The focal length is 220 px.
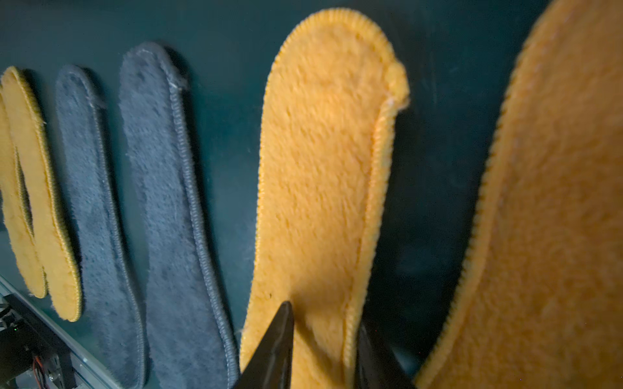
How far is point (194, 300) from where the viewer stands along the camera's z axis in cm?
13.5

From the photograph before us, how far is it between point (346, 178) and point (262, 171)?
4.2cm

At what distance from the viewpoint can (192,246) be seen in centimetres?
12.6

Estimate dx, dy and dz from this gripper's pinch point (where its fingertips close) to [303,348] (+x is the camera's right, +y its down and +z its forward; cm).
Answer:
(-0.7, 1.3, -0.1)

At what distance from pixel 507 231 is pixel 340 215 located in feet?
0.164

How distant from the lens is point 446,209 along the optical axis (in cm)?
7.6

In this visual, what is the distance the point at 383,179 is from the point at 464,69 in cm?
4.1

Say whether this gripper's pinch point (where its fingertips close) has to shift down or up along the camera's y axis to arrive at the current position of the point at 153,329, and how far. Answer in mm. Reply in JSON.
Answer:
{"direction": "down", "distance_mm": 46}

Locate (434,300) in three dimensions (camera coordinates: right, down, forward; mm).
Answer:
(44, 39, 83)

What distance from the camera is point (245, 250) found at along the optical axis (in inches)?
4.66

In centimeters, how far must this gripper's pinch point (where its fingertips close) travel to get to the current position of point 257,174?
6.7

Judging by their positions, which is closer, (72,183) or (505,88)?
(505,88)

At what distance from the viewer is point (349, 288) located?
78mm

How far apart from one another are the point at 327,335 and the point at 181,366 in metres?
0.133

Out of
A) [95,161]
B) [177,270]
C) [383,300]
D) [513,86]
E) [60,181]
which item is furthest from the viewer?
[60,181]

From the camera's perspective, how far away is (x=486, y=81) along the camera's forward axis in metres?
0.066

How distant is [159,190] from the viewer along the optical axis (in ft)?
0.438

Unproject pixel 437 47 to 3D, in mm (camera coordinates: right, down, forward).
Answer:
(38, -43, 70)

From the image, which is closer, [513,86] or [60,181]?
[513,86]

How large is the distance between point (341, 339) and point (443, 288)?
42mm

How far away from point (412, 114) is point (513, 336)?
0.239 feet

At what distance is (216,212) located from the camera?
0.402ft

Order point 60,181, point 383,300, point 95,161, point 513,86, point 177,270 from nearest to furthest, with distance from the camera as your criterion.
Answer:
point 513,86
point 383,300
point 177,270
point 95,161
point 60,181

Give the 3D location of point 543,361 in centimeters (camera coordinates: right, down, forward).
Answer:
(6.6, 4.7, 6.5)

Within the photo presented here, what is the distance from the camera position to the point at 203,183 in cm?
12.3

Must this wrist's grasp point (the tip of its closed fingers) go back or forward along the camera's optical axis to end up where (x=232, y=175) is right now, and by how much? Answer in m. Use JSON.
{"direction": "forward", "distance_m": 0.018}
